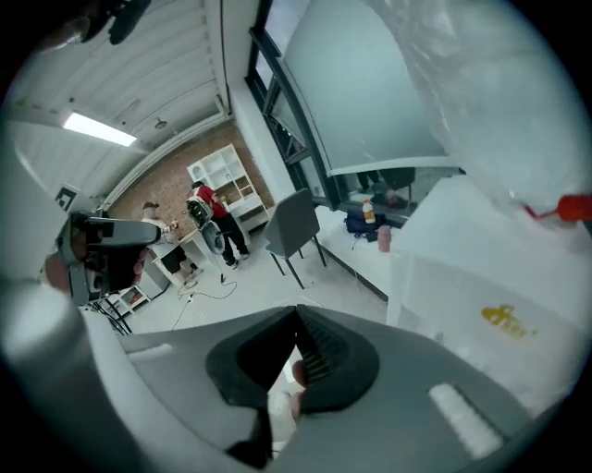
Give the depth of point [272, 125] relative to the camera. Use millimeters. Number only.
1764
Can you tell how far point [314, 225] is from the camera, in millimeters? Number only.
1074
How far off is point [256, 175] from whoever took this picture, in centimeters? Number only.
296.5
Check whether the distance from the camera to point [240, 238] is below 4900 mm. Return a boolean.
true
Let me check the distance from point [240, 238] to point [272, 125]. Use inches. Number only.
73.9
